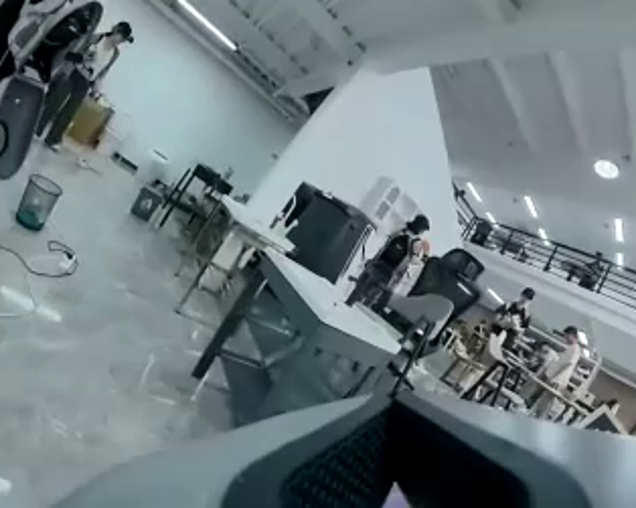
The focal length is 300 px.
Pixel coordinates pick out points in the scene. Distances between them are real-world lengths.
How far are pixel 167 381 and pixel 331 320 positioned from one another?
3.027ft

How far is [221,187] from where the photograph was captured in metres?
3.554

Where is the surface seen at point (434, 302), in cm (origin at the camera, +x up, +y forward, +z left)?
(-32.0, 185.0, -73.9)

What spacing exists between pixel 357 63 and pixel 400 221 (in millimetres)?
2246

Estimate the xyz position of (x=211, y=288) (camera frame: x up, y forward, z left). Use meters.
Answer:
(-0.307, 2.749, 0.955)

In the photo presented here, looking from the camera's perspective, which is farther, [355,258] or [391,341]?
[355,258]

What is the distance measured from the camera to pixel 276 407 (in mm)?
962

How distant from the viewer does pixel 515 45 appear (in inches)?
54.67

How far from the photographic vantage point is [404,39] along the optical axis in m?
2.268

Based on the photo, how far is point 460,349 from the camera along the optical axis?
2712 mm

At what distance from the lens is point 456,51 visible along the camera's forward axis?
1789 millimetres

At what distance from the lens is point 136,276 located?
82.27 inches

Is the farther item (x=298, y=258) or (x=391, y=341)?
(x=298, y=258)

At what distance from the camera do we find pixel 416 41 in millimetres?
2091

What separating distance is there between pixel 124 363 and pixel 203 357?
379 mm

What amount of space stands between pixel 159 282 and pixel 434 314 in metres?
1.949

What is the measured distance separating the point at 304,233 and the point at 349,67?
1.928 m

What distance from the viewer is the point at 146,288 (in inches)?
80.16

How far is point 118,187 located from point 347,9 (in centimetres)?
331.2

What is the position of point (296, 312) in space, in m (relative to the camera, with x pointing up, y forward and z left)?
(-0.201, 1.055, 0.075)
